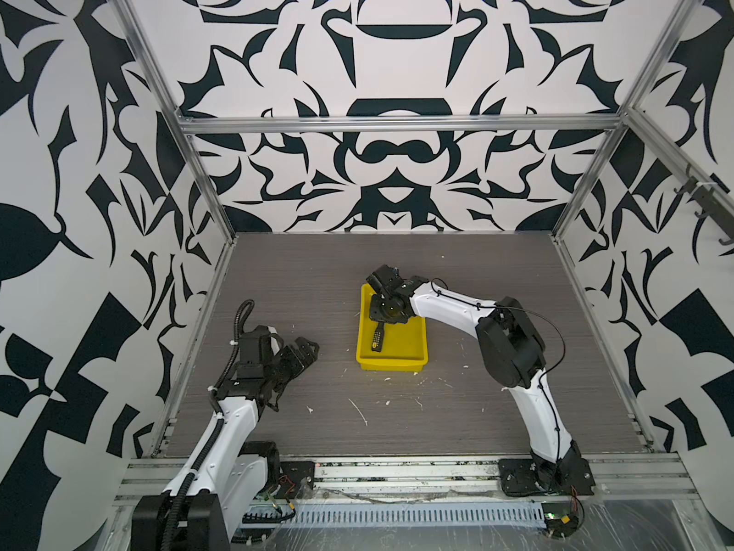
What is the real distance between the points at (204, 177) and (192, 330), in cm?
46.8
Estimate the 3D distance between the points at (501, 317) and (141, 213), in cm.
84.3
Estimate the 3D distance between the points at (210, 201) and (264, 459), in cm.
82.5
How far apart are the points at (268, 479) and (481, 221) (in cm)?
100.0
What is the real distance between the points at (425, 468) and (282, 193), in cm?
90.0
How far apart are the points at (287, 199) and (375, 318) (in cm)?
53.9
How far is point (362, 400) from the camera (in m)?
0.870
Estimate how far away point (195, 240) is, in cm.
106.7
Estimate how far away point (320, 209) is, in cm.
121.0
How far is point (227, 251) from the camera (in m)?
1.254
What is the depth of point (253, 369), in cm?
66.3
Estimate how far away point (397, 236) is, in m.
1.245
